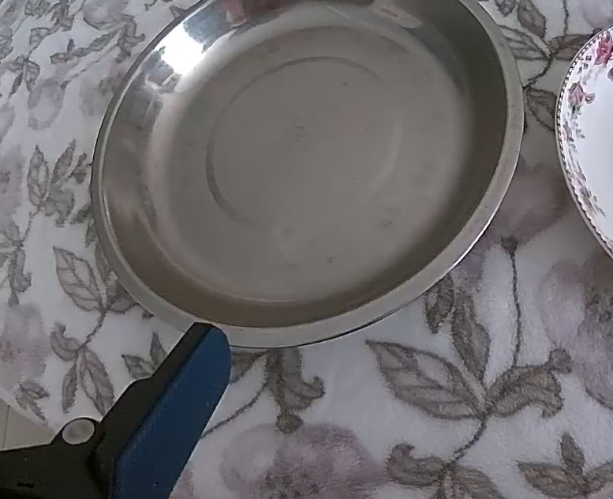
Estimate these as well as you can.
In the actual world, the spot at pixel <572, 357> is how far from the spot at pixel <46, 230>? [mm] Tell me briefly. Estimated: 323 mm.
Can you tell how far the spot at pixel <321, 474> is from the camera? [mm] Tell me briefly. 202 mm, roughly.
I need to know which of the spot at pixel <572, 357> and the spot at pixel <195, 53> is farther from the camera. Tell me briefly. The spot at pixel <195, 53>, I'd say.
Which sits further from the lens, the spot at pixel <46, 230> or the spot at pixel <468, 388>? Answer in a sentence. I'd go with the spot at pixel <46, 230>.
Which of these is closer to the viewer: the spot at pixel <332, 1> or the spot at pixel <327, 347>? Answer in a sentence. Pretty sure it's the spot at pixel <327, 347>.
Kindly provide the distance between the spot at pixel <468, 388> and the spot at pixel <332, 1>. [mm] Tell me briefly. Around 242 mm.
